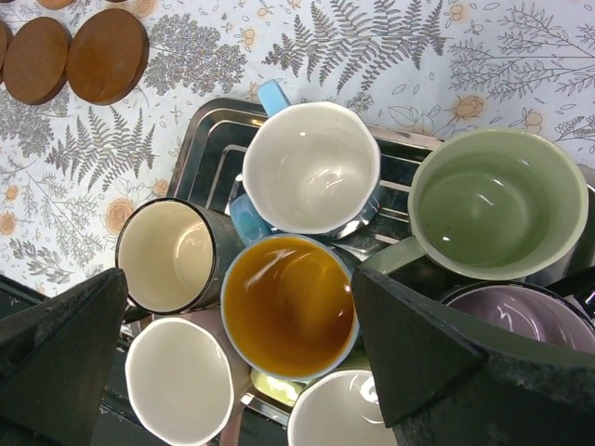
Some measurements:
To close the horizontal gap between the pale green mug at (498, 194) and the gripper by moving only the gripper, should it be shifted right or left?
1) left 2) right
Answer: 2) right
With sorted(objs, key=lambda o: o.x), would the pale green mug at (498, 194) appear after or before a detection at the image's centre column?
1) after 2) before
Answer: 1) after
